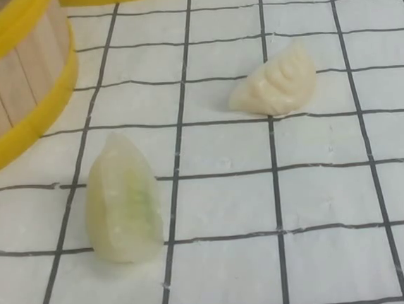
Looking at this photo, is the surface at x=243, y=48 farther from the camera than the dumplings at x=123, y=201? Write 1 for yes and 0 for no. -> 1
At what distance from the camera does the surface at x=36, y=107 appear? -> Around 35.2 centimeters.
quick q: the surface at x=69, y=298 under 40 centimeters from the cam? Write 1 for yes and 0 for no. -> 1
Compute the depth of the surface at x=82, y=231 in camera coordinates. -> 30.3 centimeters.
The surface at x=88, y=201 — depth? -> Depth: 29.1 centimeters.
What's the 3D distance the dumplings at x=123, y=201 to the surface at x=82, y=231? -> approx 3.2 centimeters
